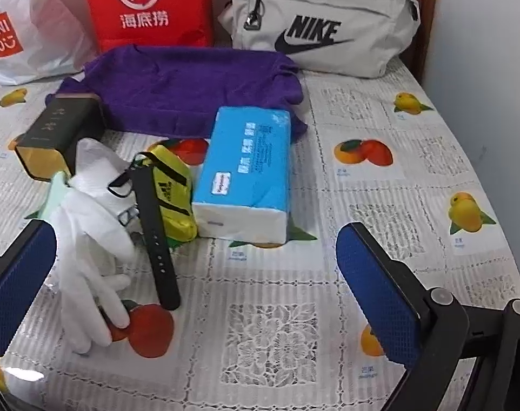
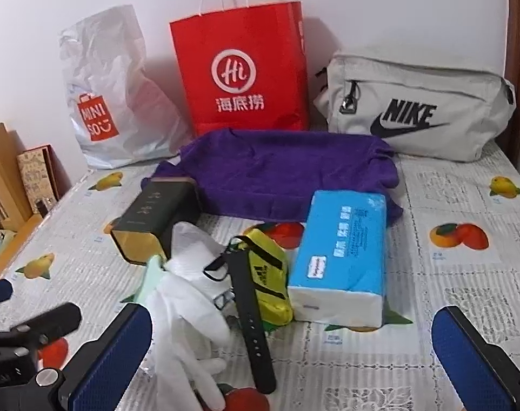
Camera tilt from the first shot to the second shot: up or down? up
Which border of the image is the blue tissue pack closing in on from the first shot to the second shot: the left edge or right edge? right edge
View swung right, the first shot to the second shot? no
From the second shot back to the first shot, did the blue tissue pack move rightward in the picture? no
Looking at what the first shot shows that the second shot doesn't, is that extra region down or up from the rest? down
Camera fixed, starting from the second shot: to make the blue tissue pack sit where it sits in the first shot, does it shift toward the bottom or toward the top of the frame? toward the top
